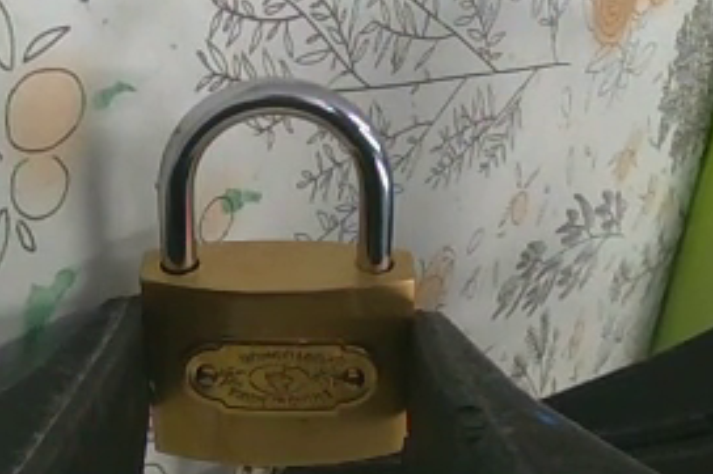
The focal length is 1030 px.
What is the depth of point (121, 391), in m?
0.108
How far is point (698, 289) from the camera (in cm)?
43.6
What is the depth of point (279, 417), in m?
0.138
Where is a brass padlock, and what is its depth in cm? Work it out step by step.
Pixel: (273, 341)
Endpoints: (277, 79), (277, 464)
Size in pixels = 464 - 79 = 385 px
Actual size ≈ 5.2 cm
Depth = focal length × actual size / size in pixels = 1030 × 5.2 / 385 = 13.9 cm
